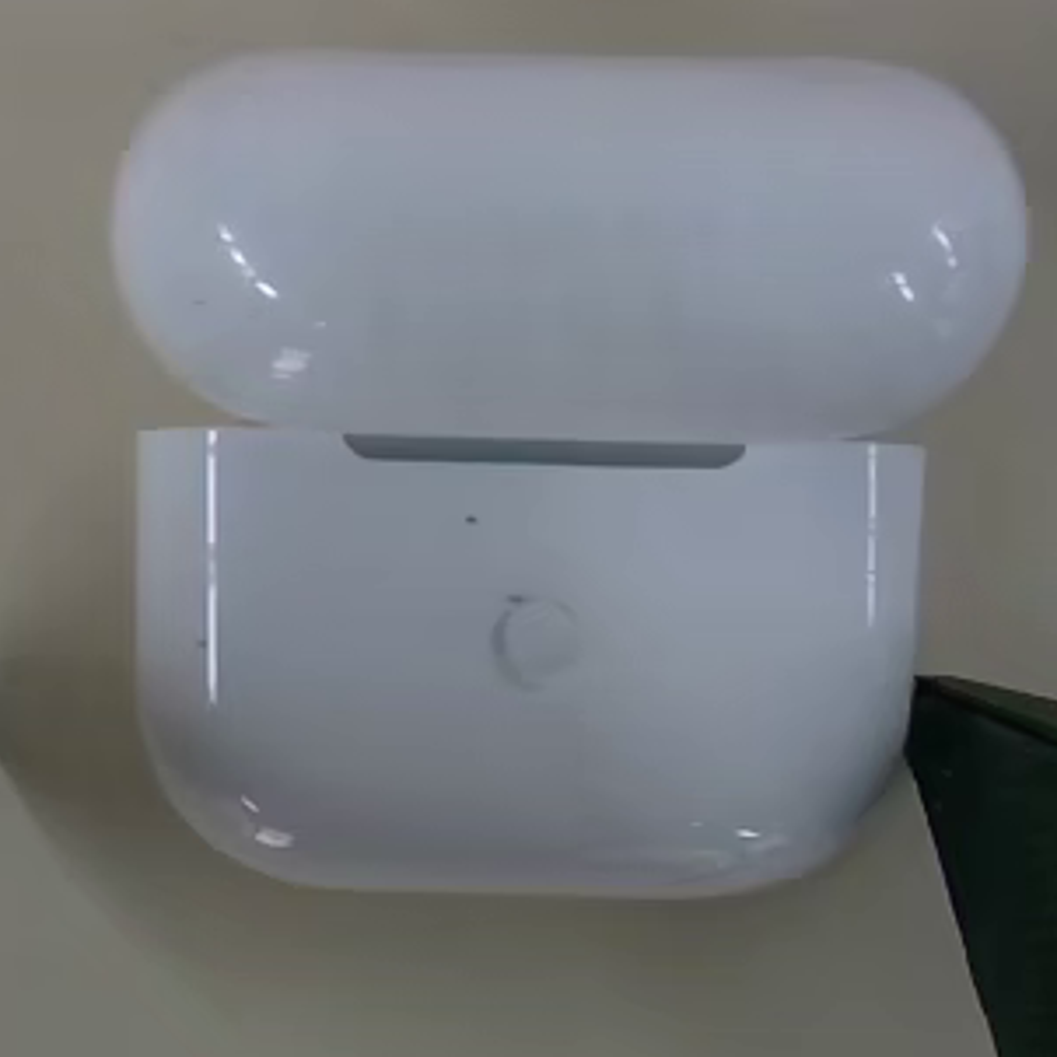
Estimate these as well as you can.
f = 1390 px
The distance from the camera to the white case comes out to 85 millimetres.
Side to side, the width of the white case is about 49 millimetres.
